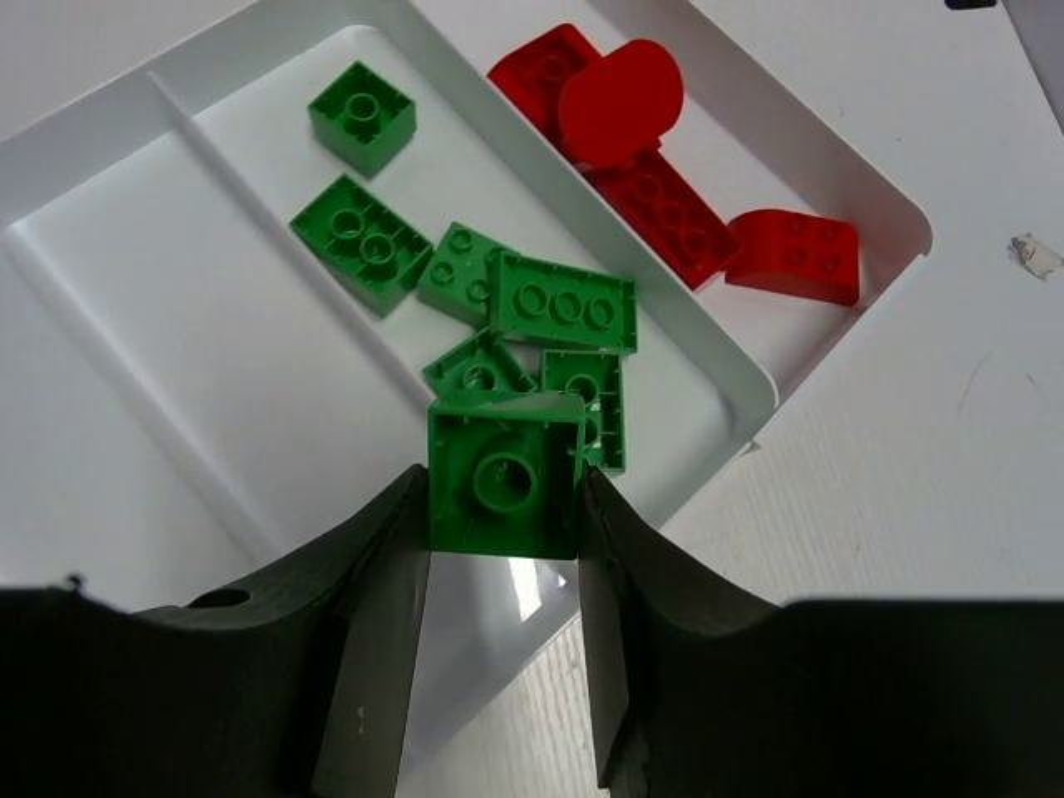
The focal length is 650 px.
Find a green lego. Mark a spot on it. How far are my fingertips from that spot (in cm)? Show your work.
Where the fingertips would meet: pixel (504, 481), depth ≈ 14.9 cm
Green lego: pixel (374, 253), depth ≈ 26.6 cm
Forward = object depth - fingertip depth = 26.6 - 14.9 = 11.7 cm
Right of the fingertips ≈ -5.8 cm
Down from the fingertips ≈ -8.0 cm
Straight-line distance = √(forward² + right² + down²) = √(11.7² + (-5.8)² + (-8.0)²) = 15.3 cm
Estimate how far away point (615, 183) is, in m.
0.28
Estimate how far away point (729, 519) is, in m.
0.28
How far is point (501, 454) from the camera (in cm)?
13.0
